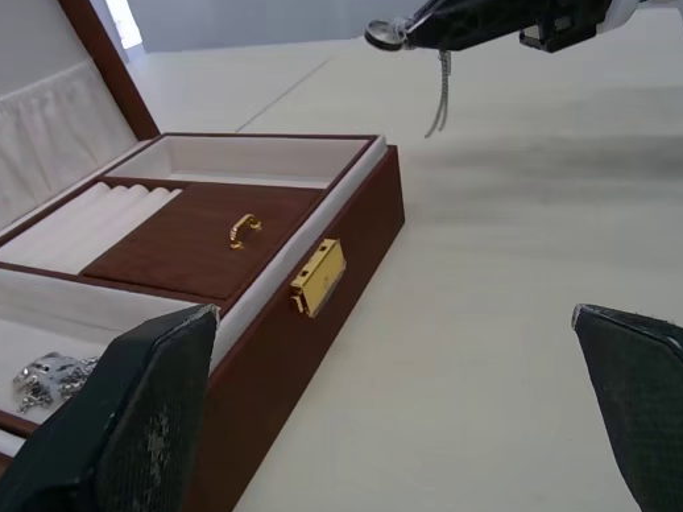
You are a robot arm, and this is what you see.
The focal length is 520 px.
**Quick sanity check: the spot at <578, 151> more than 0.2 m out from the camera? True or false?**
True.

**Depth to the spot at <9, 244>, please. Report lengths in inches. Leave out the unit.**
9.9

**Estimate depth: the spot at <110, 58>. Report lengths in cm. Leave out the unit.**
33.8

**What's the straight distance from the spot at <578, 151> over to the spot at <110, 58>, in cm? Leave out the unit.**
31.4

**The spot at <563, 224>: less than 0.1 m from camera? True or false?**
False.

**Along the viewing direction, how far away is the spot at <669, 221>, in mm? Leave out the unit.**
268

